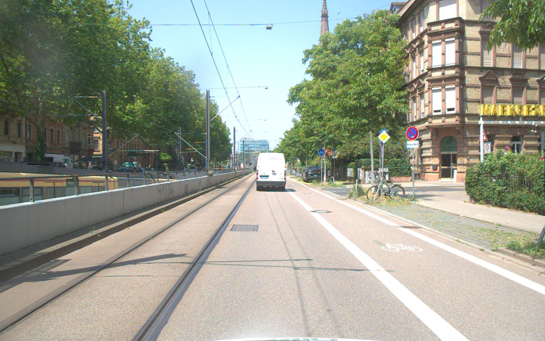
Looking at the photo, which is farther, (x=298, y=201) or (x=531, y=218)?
(x=298, y=201)

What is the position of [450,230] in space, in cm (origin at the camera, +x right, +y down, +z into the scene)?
(438, 150, 1157)

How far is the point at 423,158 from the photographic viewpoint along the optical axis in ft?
137

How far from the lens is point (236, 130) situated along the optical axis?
67343 millimetres

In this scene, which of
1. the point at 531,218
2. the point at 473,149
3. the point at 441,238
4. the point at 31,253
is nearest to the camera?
the point at 31,253

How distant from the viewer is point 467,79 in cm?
3815

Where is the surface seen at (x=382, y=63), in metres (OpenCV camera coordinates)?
(5.18, -4.85, 22.42)

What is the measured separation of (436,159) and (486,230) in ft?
97.6

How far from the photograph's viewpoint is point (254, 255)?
816 centimetres

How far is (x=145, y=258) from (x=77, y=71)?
36644 millimetres

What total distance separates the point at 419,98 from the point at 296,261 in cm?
3817

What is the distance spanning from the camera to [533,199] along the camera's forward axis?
1475 centimetres

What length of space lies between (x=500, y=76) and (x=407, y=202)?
82.8 ft

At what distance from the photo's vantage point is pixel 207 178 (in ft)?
108

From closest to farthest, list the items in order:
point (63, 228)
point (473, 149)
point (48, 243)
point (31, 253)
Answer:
point (31, 253)
point (48, 243)
point (63, 228)
point (473, 149)

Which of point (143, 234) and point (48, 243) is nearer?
point (48, 243)

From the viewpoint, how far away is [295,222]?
1310 cm

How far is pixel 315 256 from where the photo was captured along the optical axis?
8.08 metres

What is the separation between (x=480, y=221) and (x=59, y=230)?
10.9 meters

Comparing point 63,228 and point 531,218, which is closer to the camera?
point 63,228

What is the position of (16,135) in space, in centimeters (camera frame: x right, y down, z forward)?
(-3378, -392, 5932)

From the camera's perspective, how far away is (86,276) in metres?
6.57

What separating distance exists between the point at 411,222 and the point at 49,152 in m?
67.0
